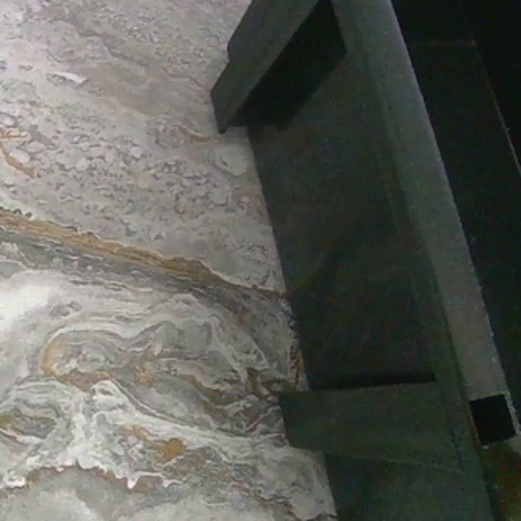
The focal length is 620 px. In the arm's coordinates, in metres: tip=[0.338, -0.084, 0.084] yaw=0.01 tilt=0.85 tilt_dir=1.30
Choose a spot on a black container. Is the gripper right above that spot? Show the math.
Black container: pixel (459, 79)
Where the gripper would land: (131, 443)
Gap right in the picture ≈ 0.111 m
Gap up in the picture ≈ 0.122 m
Picture right, in the arm's axes = (cos(yaw), sin(yaw)) = (cos(0.01), sin(0.01)) = (1.000, 0.010)
Picture up, in the arm's axes = (-sin(yaw), cos(yaw)) = (-0.010, 1.000)
Move = gap right · picture right + gap up · picture up = 0.111 · (1.000, 0.010) + 0.122 · (-0.010, 1.000) = (0.110, 0.123) m
New position = tip + move = (0.338, -0.084) + (0.110, 0.123) = (0.448, 0.039) m
Length of the move = √(0.110² + 0.123²) = 0.165 m
Lined up (within 0.02 m)? 0.165 ≥ 0.02, so no
